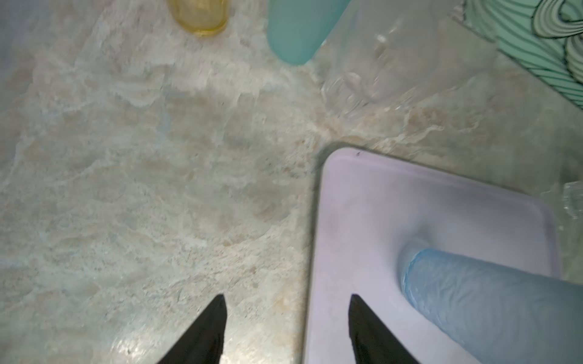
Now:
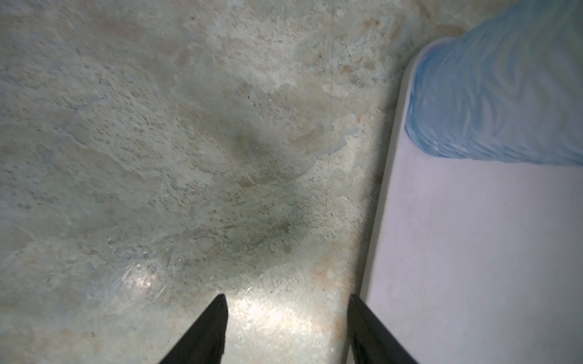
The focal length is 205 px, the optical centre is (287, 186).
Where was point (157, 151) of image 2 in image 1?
[174, 229]
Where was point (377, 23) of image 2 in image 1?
[303, 141]
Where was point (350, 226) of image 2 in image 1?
[297, 266]
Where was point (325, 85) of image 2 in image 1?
[274, 180]
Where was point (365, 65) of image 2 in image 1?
[298, 165]
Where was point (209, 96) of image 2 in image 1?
[205, 195]
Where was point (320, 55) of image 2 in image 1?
[270, 164]
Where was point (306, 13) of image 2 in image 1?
[260, 142]
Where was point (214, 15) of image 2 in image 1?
[208, 151]
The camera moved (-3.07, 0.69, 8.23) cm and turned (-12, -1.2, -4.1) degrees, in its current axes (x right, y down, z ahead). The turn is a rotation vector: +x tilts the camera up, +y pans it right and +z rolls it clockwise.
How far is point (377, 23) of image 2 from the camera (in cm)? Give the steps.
In image 1: (303, 141)
Lens distortion: small, but non-square pixels can throw off triangulation
Depth ≈ 13.4 cm
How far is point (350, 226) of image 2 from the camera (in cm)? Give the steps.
In image 1: (297, 266)
Lens distortion: small
Without the rotation = (297, 266) rotated by (12, 1.2, 4.1) degrees = (297, 220)
Parallax in x = 297 - 350 = -53 px
Pixels from centre = 297 - 287 = 10 px
Depth = (focal length · move right - pixels from centre · move ahead) / parallax = (205 · (-3.07) - 10 · 8.23) / (-53) = (-629.35 - 82.3) / (-53) = -711.65 / (-53) = 13.4 cm
